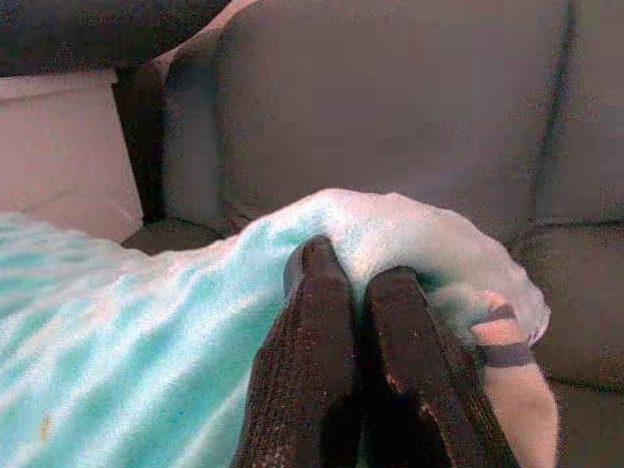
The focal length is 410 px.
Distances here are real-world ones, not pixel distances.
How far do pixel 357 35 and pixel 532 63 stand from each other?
0.240 m

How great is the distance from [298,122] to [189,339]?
0.537 meters

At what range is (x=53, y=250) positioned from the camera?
0.211m

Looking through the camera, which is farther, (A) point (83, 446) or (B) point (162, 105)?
(B) point (162, 105)

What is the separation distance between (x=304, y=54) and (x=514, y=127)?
0.317 meters

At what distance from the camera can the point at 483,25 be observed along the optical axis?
0.540 metres

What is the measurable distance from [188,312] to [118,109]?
2.358 ft

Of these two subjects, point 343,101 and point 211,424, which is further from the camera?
point 343,101

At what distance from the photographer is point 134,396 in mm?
98

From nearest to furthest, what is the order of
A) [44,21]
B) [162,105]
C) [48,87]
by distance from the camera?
[44,21]
[48,87]
[162,105]

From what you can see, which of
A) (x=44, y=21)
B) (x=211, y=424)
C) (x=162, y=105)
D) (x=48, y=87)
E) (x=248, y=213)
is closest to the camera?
(x=211, y=424)

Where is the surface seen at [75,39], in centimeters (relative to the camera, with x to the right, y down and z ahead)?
(-30.2, -24.9, 50.9)

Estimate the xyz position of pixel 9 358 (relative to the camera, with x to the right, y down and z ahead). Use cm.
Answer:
(-9.4, 3.9, 12.5)

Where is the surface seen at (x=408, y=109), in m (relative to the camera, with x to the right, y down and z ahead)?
(0.135, -0.174, 0.559)

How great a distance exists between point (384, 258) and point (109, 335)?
0.269 feet

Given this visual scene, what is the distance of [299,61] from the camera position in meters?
0.594

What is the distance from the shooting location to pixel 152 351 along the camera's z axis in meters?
0.105

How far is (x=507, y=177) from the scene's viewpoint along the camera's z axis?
0.574 m

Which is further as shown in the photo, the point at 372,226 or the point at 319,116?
the point at 319,116

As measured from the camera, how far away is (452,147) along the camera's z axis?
0.560 metres

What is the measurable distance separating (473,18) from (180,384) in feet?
2.000

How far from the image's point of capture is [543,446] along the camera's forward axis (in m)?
0.077

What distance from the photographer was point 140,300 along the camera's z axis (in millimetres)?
122
